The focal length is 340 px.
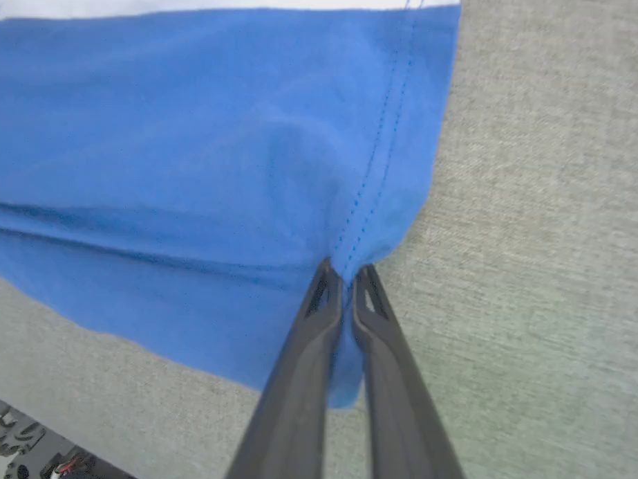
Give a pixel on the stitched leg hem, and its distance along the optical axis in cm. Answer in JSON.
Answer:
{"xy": [374, 181], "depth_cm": 10.3}

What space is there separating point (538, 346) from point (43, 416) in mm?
224

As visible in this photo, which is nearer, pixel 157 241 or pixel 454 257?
pixel 454 257

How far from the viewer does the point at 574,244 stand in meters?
0.097

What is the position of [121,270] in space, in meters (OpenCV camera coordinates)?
(-0.083, 0.013, 0.147)

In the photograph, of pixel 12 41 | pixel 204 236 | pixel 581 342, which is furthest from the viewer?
pixel 12 41

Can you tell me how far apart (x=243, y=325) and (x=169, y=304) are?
3.4cm

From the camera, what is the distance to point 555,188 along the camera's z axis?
98 mm

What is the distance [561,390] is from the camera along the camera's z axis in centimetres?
9.7

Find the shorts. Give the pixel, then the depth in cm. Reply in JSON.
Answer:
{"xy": [133, 147], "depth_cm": 13.7}

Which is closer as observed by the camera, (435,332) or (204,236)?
(435,332)

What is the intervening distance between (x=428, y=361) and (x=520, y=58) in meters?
0.100

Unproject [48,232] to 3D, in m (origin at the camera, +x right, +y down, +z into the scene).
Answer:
(-0.118, -0.003, 0.151)

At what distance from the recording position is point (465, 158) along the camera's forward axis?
0.106 metres

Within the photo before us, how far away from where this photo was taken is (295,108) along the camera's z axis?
113mm

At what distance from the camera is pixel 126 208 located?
138 millimetres

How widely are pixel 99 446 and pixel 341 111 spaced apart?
0.612 ft

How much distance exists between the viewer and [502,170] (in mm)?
103

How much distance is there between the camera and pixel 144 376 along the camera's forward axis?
149 mm
